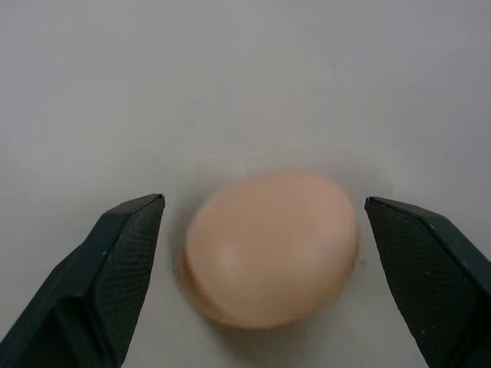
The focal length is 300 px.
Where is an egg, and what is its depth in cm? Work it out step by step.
Pixel: (266, 257)
Edge pixels: (180, 272), (357, 227)
Size in the image = √((357 - 180)² + (272 - 227)²) = 183 px
Physical size ≈ 5.3 cm
Distance = focal length · physical size / size in the image = 300 · 5.3 / 183 = 8.7 cm
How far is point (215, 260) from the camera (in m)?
0.083
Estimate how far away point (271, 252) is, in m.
0.084
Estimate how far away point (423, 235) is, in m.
0.070
